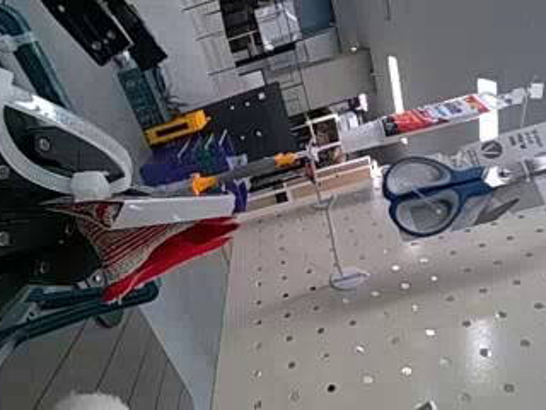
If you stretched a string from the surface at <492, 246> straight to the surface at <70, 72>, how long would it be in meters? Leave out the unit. 2.55
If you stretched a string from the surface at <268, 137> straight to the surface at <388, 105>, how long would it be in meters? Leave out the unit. 2.54
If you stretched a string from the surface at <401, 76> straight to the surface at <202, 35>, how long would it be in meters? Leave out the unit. 2.41
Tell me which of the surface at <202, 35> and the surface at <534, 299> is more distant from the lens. surface at <202, 35>
